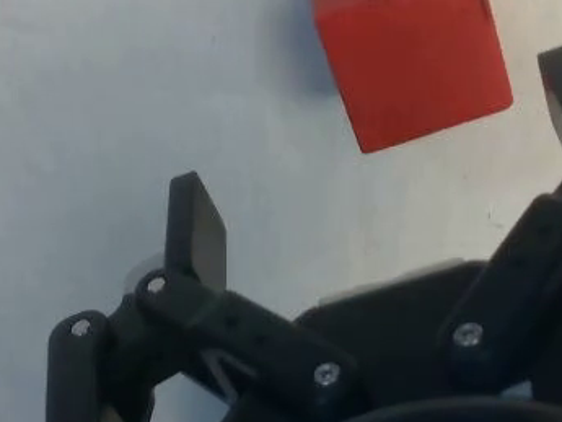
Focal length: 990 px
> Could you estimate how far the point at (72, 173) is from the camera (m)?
Approximately 0.376 m.
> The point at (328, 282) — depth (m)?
0.400 m from the camera.
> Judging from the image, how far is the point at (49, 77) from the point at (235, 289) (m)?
Estimated: 0.112 m.
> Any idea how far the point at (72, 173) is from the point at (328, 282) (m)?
Around 0.110 m, point to point.
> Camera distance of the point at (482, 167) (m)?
Roughly 0.372 m from the viewpoint.
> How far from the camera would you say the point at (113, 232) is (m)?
It's 0.389 m away.
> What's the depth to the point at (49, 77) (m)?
0.356 m or so.
